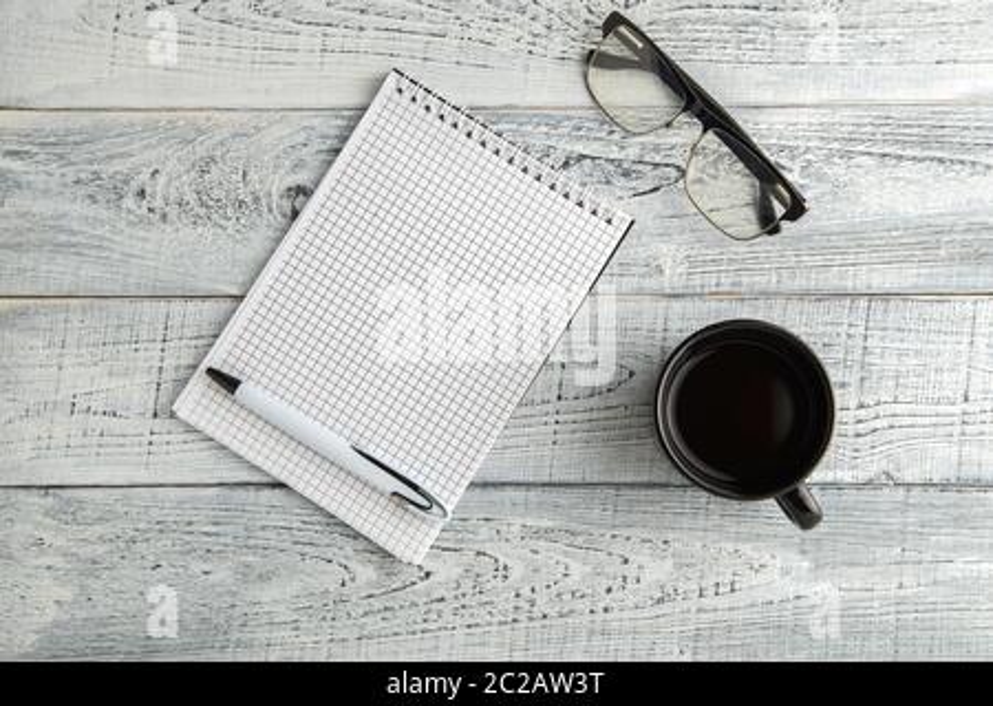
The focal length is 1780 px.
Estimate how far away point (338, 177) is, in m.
0.912
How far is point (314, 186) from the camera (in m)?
0.916
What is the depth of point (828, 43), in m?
0.910
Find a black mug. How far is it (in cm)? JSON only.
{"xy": [746, 415], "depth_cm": 87.6}
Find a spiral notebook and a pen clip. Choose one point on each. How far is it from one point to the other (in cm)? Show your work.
Spiral notebook: pixel (409, 309), depth ~ 90.8 cm
Pen clip: pixel (413, 488), depth ~ 89.0 cm
Difference in the image plane ~ 9.0 cm
Depth difference = 90.8 - 89.0 = 1.8 cm
Distance = sqrt(difference in the image plane**2 + depth difference**2) = sqrt(9.0**2 + 1.8**2) = 9.2 cm
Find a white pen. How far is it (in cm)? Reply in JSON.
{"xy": [327, 444], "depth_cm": 89.2}
